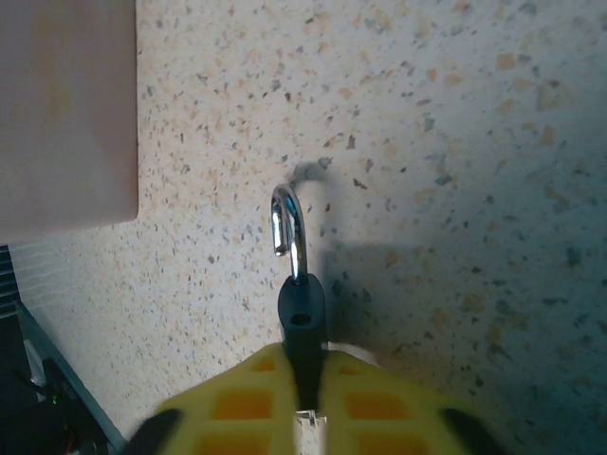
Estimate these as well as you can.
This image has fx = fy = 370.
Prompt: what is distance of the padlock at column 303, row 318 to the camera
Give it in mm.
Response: Around 87 millimetres.

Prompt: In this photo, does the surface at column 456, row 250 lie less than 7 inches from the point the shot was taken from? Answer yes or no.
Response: Yes.

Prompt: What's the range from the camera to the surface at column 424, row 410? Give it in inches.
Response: Around 2.5 inches.

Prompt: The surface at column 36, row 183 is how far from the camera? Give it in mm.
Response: Around 147 millimetres.

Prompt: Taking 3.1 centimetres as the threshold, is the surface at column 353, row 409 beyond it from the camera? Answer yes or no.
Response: Yes.

